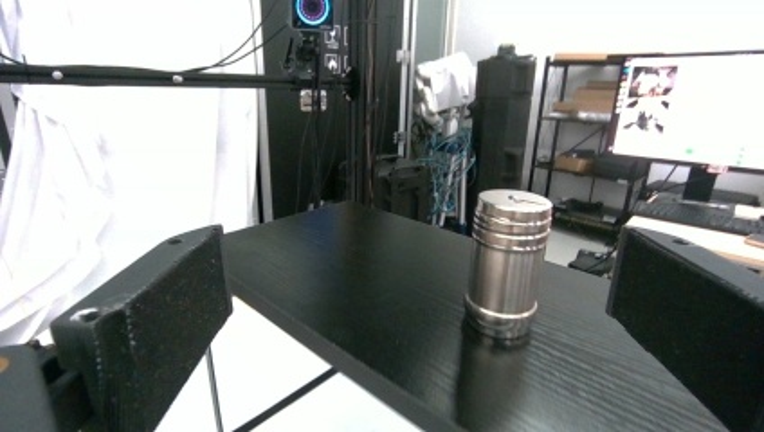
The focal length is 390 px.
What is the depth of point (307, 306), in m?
0.25
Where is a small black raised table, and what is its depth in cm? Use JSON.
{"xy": [361, 270], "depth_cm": 30.4}
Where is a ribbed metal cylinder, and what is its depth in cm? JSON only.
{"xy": [507, 265], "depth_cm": 21.2}
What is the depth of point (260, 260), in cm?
31.6
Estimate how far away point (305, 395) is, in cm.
46.5
